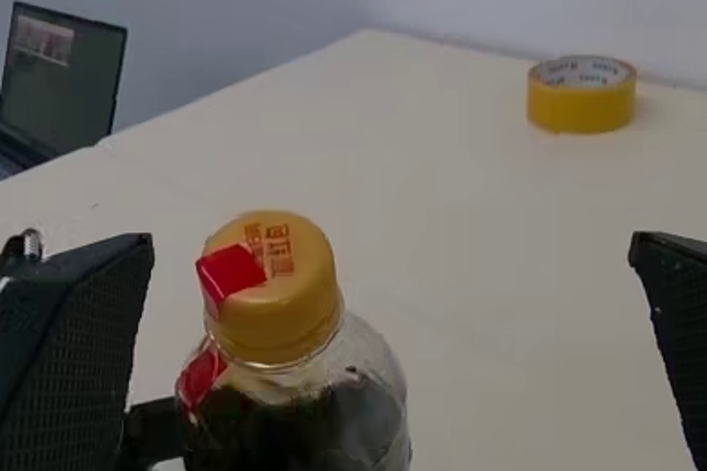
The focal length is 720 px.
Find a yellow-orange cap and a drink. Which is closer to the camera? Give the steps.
Yellow-orange cap: pixel (269, 279), depth ≈ 15.4 cm
Drink: pixel (293, 450), depth ≈ 17.5 cm
Compare the depths: 15.4 < 17.5
Answer: yellow-orange cap
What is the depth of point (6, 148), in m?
1.028
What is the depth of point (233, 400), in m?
0.173
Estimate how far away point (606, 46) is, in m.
0.704
